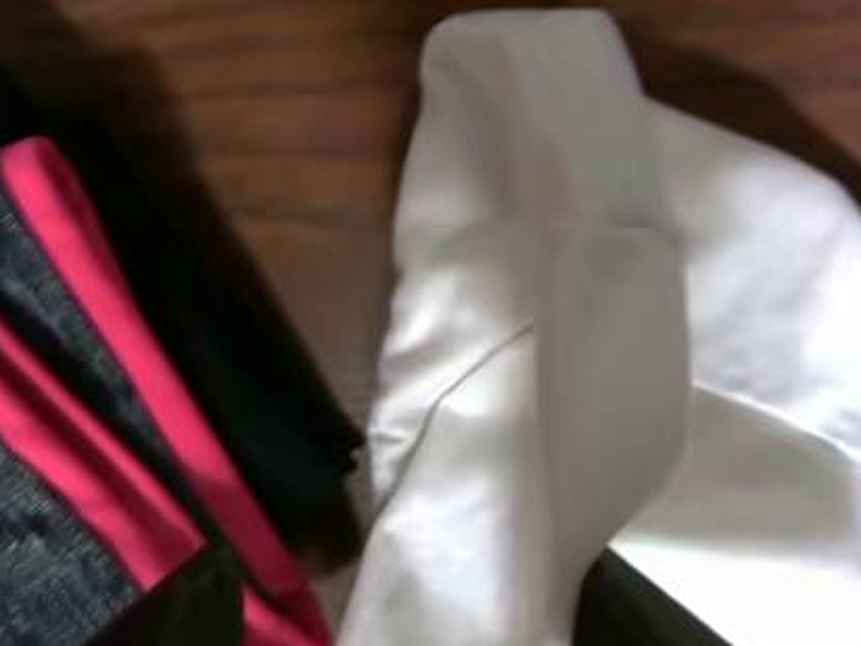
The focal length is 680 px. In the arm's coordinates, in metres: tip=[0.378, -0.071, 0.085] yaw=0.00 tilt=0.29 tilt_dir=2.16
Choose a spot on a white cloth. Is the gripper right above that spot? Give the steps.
White cloth: pixel (851, 527)
Spot straight below the gripper: (447, 422)
Error right in the image ≈ 0.090 m
Error up in the image ≈ -0.019 m
Image right, in the arm's axes = (cos(yaw), sin(yaw)) = (cos(0.00), sin(0.00)) = (1.000, 0.000)
Image up, in the arm's axes = (-sin(yaw), cos(yaw)) = (0.000, 1.000)
Move = error right * image right + error up * image up = 0.090 * (1.000, 0.000) + (-0.019) * (0.000, 1.000) = (0.090, -0.019) m
Target = tip + move = (0.378, -0.071) + (0.090, -0.019) = (0.468, -0.090) m
Length of the move = sqrt(0.090^2 + (-0.019)^2) = 0.092 m
Lined up (within 0.02 m)? 0.092 >= 0.02, so no
